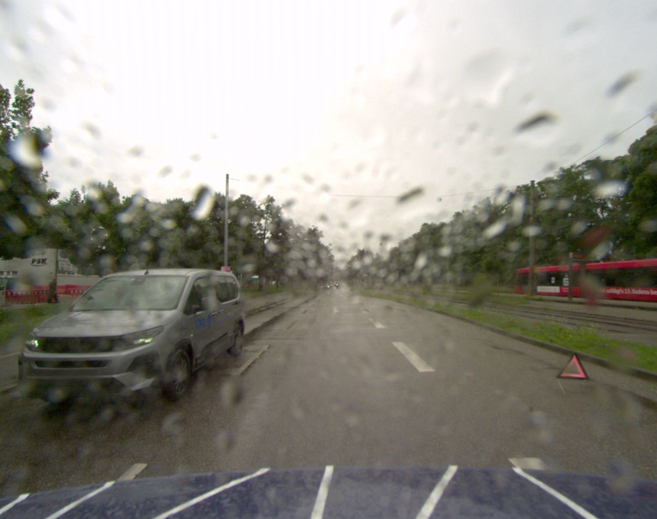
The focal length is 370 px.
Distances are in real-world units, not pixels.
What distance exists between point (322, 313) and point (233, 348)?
11.3 metres

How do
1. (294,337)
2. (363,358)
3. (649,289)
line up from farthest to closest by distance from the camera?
(649,289), (294,337), (363,358)

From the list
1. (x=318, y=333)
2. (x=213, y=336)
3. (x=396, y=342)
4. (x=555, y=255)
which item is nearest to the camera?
(x=213, y=336)

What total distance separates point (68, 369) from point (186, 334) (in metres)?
1.39

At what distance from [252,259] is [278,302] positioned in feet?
26.8

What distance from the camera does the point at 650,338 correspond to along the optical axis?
35.0 feet

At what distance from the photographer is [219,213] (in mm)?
54413

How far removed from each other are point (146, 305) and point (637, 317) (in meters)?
20.3

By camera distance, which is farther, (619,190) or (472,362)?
(619,190)

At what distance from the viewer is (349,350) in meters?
8.63

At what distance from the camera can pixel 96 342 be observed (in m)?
4.17

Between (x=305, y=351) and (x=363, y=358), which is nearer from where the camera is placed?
(x=363, y=358)

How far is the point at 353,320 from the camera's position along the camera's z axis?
598 inches

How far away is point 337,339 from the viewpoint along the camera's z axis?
1011 cm

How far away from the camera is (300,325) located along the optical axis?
14.1 metres

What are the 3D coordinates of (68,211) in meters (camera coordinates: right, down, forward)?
(-18.04, -3.25, 25.61)

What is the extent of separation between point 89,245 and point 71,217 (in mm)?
2413

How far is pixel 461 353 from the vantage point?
7.97m

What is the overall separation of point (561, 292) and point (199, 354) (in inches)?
1538

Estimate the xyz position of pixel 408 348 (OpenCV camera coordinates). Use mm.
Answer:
(1913, 2159, 8719)

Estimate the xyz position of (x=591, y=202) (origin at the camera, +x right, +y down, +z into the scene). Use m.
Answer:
(33.71, -7.22, 47.51)

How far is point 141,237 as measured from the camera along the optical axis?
16188 millimetres

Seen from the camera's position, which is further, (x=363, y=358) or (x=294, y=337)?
(x=294, y=337)
